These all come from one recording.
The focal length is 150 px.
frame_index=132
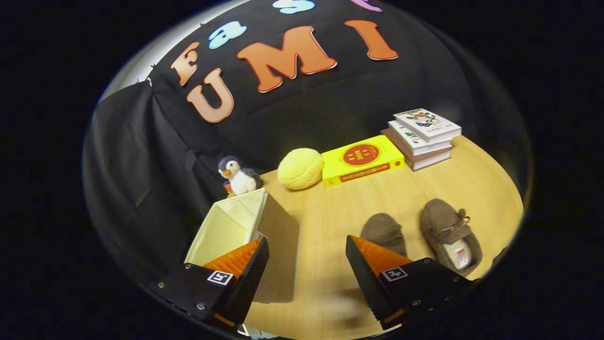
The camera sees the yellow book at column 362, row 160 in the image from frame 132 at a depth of 46cm.
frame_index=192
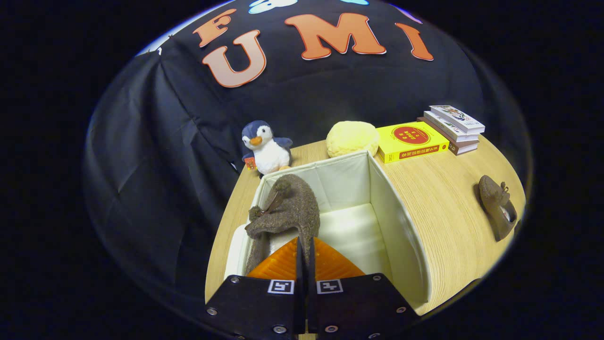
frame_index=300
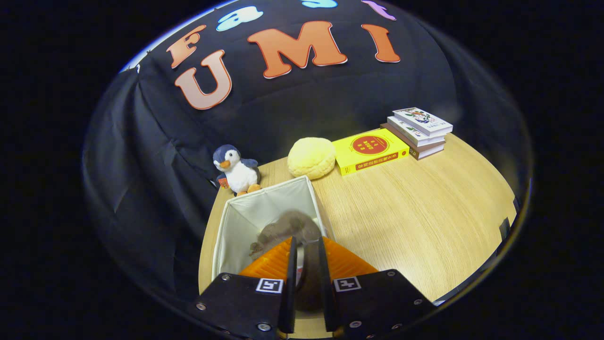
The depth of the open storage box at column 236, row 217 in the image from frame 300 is 30cm.
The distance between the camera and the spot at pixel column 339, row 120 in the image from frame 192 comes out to 64cm.
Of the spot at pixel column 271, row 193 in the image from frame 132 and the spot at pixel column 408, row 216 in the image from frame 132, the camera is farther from the spot at pixel column 271, row 193 in the image from frame 132.
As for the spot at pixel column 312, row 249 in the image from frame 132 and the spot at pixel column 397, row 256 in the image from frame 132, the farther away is the spot at pixel column 312, row 249 in the image from frame 132.
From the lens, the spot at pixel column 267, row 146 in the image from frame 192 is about 48cm away.
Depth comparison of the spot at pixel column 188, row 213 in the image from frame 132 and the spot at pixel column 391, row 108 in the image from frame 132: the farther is the spot at pixel column 188, row 213 in the image from frame 132.
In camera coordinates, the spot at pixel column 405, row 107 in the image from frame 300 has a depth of 61cm.
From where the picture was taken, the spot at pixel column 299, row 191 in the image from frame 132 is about 53cm away.
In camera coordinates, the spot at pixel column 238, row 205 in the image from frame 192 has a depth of 49cm.
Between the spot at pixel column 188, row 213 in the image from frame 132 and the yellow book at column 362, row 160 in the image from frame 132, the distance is 107cm.
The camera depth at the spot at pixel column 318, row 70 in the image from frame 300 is 49cm.
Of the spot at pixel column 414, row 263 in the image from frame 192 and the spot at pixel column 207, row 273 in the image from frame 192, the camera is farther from the spot at pixel column 207, row 273 in the image from frame 192.
